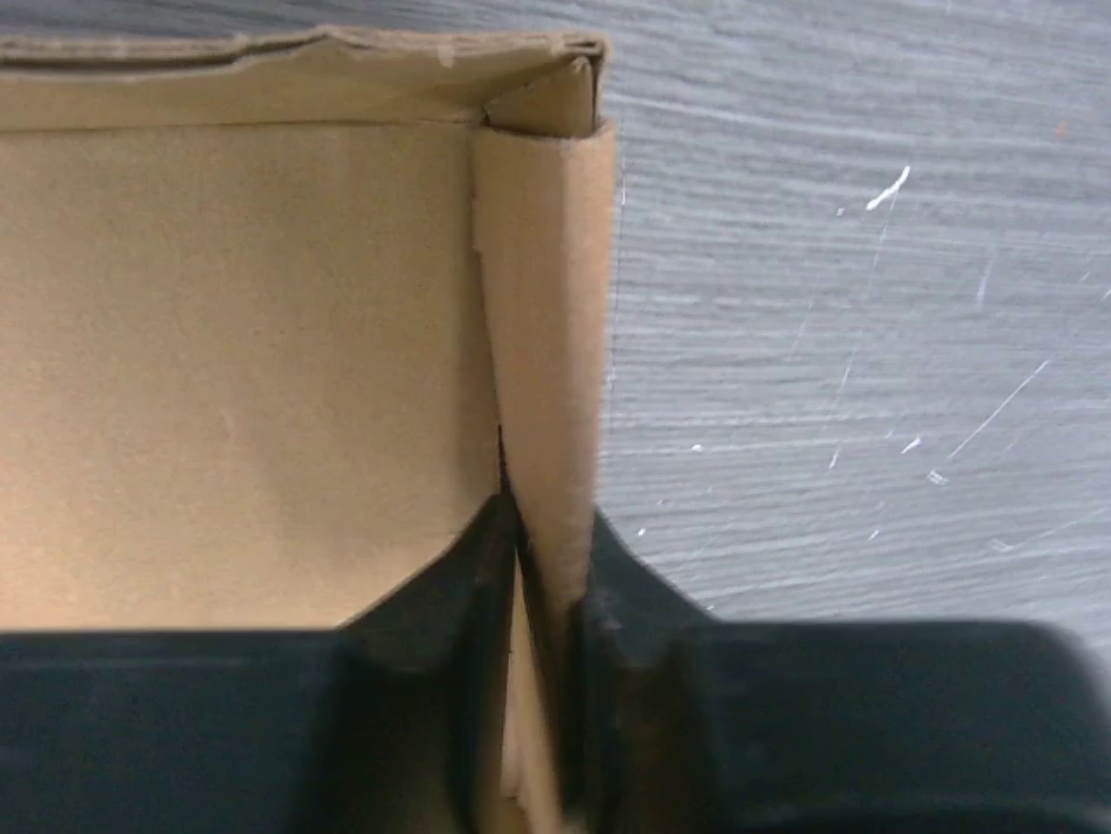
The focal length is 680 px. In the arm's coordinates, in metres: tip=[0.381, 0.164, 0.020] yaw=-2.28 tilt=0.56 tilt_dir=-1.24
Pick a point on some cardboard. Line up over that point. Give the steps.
Cardboard: pixel (302, 261)
Going straight down, the gripper lands at: (527, 491)
Offset right in the image ~ -0.041 m
Offset up in the image ~ 0.054 m
Image right, in the arm's axes = (cos(yaw), sin(yaw)) = (cos(-2.28), sin(-2.28)) = (-0.651, -0.759)
Image up, in the arm's axes = (-sin(yaw), cos(yaw)) = (0.759, -0.651)
Move = offset right * image right + offset up * image up = -0.041 * (-0.651, -0.759) + 0.054 * (0.759, -0.651) = (0.068, -0.004) m
Target = tip + move = (0.381, 0.164) + (0.068, -0.004) = (0.449, 0.160) m
Distance to move = sqrt(0.068**2 + (-0.004)**2) = 0.068 m
Lined up to begin with (within 0.02 m)? 0.068 >= 0.02, so no
